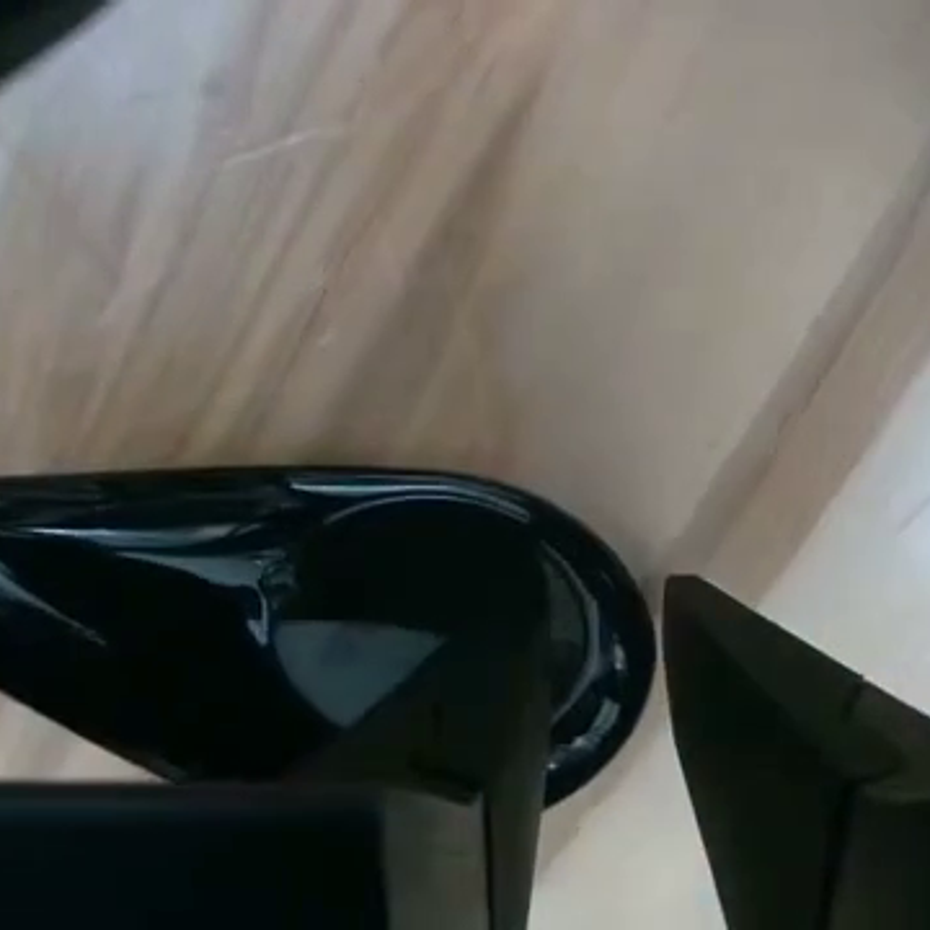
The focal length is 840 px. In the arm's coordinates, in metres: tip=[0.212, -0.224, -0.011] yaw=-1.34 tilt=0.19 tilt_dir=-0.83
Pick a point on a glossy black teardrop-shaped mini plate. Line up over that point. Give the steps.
Glossy black teardrop-shaped mini plate: pixel (200, 608)
Going straight down, the gripper lands at: (612, 619)
Error right in the picture ~ -0.051 m
Error up in the picture ~ 0.008 m
Picture right, in the arm's axes = (cos(yaw), sin(yaw)) = (cos(-1.34), sin(-1.34)) = (0.229, -0.973)
Picture up, in the arm's axes = (-sin(yaw), cos(yaw)) = (0.973, 0.229)
Move = error right * picture right + error up * picture up = -0.051 * (0.229, -0.973) + 0.008 * (0.973, 0.229) = (-0.004, 0.051) m
Target = tip + move = (0.212, -0.224) + (-0.004, 0.051) = (0.208, -0.173) m
Distance to move = sqrt((-0.004)**2 + 0.051**2) = 0.051 m
Already lined up (within 0.02 m)? 0.051 >= 0.02, so no
